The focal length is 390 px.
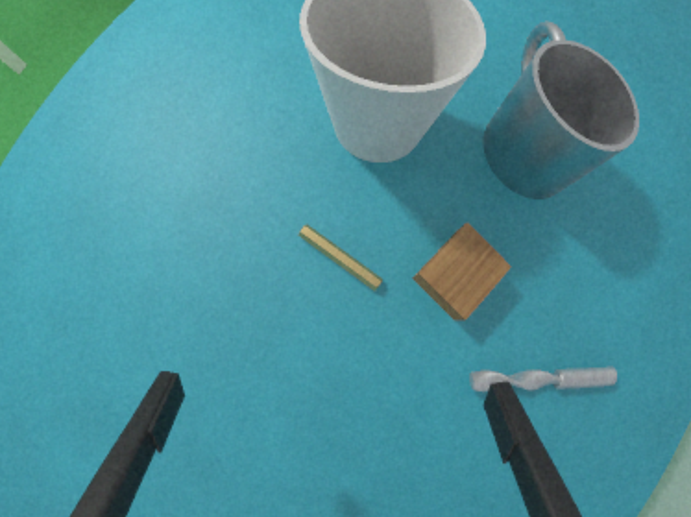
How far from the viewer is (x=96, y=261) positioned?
8.71 inches

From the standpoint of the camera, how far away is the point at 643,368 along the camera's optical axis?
0.690 ft

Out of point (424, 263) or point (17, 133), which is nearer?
point (424, 263)

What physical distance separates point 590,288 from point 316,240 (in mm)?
179

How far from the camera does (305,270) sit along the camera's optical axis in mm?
221

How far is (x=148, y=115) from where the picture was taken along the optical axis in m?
0.24

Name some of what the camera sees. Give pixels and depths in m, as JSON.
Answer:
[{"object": "block", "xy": [462, 272], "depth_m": 0.199}, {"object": "cup", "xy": [388, 47], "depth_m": 0.201}, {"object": "mug", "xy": [536, 133], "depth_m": 0.172}]

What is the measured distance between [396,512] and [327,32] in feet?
0.88

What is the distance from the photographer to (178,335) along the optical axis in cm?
21.4

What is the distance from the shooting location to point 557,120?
154 mm

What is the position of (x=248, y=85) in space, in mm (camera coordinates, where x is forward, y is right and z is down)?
(242, -65, -118)

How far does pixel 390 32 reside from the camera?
0.19m

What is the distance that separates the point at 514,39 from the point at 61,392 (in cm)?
42.1

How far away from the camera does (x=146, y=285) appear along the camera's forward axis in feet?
0.72

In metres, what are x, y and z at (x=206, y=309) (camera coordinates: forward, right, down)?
(0.217, -0.082, 0.029)

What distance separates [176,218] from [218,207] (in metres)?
0.03
